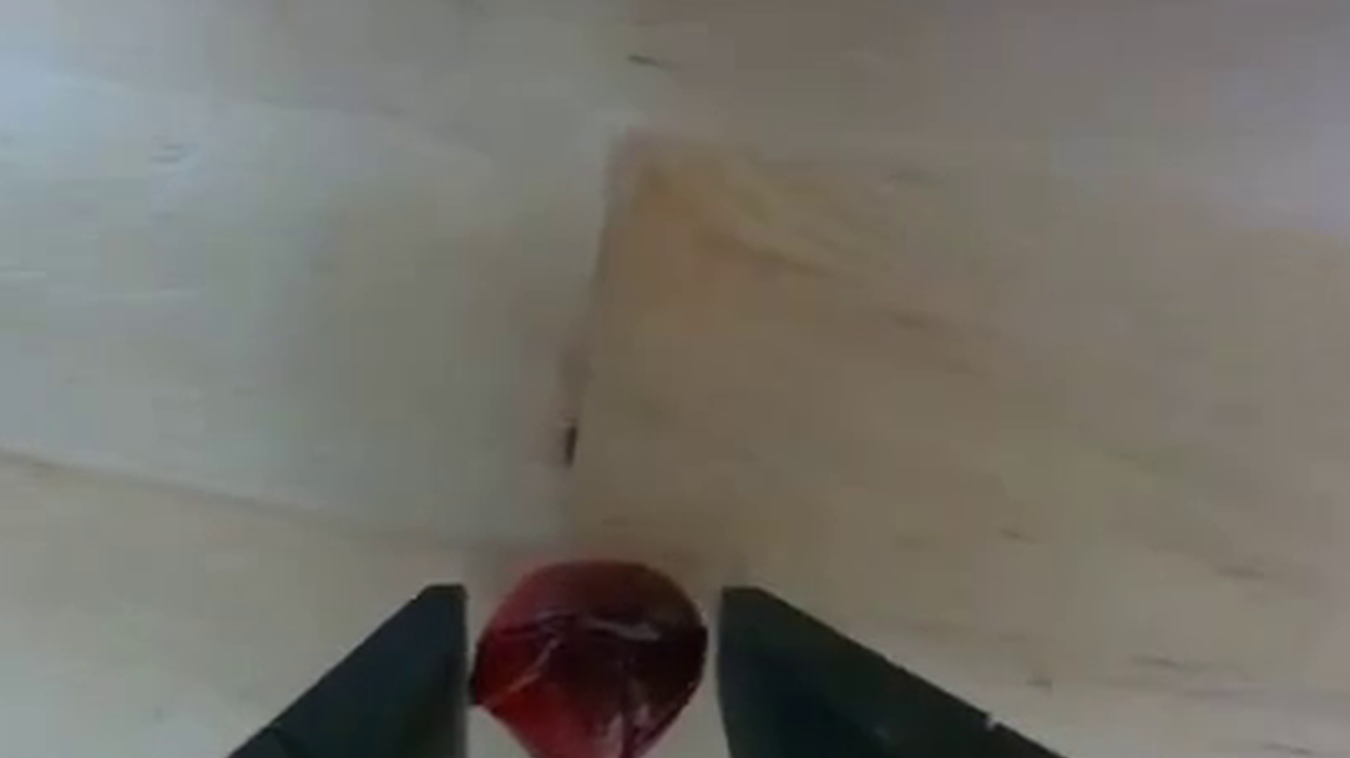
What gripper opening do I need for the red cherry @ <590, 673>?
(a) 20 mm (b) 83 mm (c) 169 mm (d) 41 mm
a
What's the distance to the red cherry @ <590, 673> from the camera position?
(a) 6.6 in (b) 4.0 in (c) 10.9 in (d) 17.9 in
b
